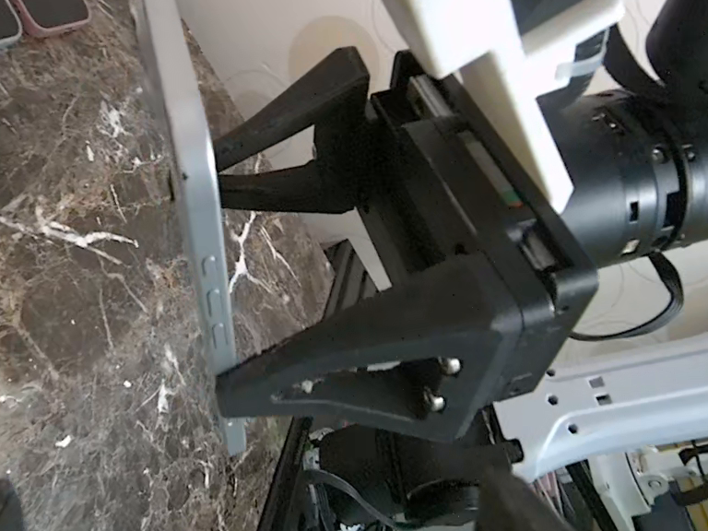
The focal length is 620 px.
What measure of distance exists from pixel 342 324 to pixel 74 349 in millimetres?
227

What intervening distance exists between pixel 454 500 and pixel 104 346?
9.37 inches

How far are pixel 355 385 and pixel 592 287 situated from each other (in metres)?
0.070

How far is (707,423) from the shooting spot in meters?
0.444

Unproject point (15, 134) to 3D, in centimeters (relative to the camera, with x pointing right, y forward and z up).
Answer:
(-20.7, 34.4, 7.4)

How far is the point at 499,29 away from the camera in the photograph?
0.453ft

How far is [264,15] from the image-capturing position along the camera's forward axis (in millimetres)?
654

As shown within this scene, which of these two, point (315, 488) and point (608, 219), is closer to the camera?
point (608, 219)

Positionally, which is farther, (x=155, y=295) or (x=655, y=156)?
(x=155, y=295)

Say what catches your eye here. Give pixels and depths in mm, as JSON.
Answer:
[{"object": "phone", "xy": [186, 178], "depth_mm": 115}]

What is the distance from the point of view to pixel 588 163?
208 mm

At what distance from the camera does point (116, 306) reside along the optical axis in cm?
37.8

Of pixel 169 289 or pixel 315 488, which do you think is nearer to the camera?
pixel 169 289

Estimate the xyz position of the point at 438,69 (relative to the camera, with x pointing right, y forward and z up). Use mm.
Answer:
(18, 142, 42)

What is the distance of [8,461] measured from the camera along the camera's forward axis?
0.283 meters

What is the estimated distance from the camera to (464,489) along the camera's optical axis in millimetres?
434

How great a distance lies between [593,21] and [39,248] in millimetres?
305

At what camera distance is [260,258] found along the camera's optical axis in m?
0.565
